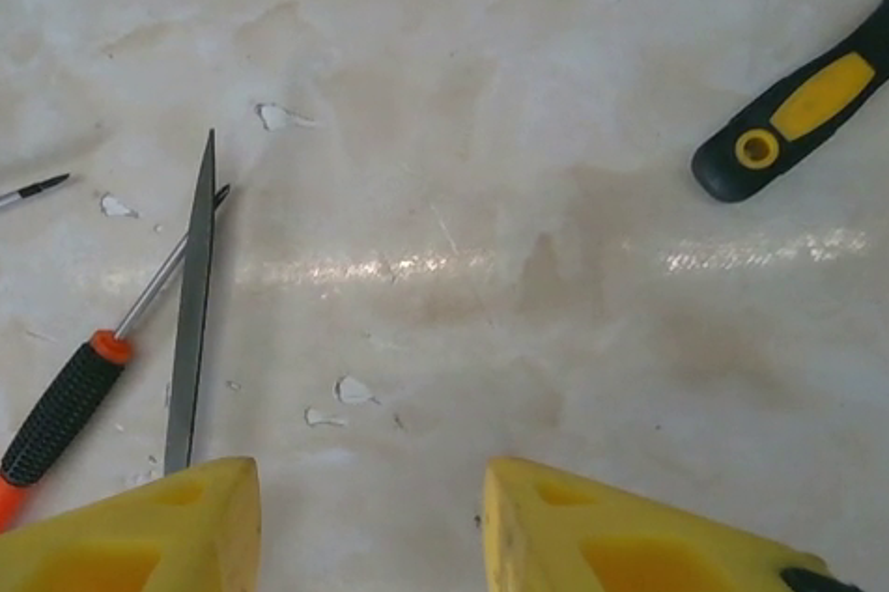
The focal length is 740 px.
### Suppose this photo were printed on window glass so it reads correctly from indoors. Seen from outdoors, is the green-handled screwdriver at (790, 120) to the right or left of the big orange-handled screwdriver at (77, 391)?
left

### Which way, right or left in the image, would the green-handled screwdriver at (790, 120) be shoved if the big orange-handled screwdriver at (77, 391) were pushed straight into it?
right

